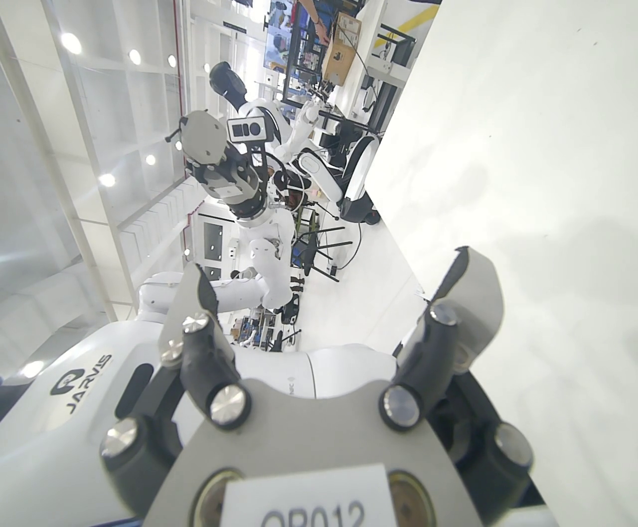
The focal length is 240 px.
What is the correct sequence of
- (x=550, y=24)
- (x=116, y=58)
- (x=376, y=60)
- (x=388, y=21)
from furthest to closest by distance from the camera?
(x=116, y=58)
(x=388, y=21)
(x=376, y=60)
(x=550, y=24)

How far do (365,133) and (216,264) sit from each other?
4918 millimetres

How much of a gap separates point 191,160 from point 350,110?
130.2 cm

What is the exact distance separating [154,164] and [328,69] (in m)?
4.79

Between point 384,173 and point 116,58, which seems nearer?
point 384,173

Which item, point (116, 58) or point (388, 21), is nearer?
point (388, 21)

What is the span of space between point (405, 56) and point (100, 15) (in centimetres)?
417.9

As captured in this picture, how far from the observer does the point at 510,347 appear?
0.20m

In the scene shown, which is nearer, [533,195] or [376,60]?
[533,195]

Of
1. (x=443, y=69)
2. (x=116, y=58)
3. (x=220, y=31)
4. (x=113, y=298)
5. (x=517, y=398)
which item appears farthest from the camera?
(x=220, y=31)

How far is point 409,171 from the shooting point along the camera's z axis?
16.27 inches

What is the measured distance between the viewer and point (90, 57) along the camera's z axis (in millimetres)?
3018

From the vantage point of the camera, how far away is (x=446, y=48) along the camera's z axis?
37.2 centimetres

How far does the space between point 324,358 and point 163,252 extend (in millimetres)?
5679

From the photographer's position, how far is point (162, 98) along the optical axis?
4320 millimetres

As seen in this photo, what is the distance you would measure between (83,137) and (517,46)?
4.37 m

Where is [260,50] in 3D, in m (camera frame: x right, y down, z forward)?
(-1.339, -4.410, 4.851)

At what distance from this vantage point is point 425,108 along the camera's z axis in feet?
1.31

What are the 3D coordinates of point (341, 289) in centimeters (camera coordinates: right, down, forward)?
(24.7, 45.1, 277.2)

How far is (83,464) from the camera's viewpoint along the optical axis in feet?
0.78

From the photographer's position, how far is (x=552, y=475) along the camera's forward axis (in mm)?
154

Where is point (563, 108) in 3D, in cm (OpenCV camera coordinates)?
(20.9, -12.6, 19.5)

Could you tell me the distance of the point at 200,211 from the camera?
5.40 metres
